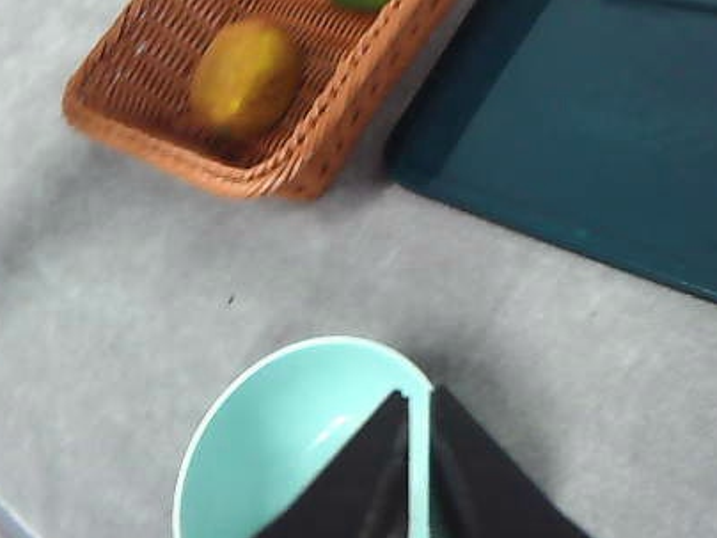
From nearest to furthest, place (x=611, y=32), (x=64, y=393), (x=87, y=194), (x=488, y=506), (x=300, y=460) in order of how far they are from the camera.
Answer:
(x=488, y=506), (x=300, y=460), (x=611, y=32), (x=64, y=393), (x=87, y=194)

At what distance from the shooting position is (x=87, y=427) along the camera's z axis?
44.7 cm

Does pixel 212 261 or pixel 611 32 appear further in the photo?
pixel 212 261

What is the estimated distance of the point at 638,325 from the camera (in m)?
0.348

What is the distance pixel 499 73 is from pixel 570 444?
0.687ft

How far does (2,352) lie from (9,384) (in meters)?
0.025

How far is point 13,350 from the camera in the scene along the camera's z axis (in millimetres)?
497

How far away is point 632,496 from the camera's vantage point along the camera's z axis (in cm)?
31.9

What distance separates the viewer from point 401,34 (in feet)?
1.435

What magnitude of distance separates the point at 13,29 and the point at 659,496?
0.606 metres

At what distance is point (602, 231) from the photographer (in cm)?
36.9

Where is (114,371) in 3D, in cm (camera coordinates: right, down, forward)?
(-13.4, 5.6, 45.8)

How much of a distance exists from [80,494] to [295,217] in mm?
180

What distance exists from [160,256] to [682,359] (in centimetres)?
29.8

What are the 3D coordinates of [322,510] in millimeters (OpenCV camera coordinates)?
(-4, 26, 88)

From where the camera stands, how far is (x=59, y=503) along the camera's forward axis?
0.432 metres

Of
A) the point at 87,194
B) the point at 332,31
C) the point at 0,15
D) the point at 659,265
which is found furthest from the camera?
the point at 0,15

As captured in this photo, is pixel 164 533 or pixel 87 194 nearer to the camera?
pixel 164 533

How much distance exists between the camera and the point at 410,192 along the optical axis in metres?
0.431

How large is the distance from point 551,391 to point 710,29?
0.676ft

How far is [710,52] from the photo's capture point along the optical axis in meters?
0.389

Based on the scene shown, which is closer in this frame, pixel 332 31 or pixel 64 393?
pixel 64 393

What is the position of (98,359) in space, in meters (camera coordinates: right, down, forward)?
(-0.145, 0.050, 0.467)
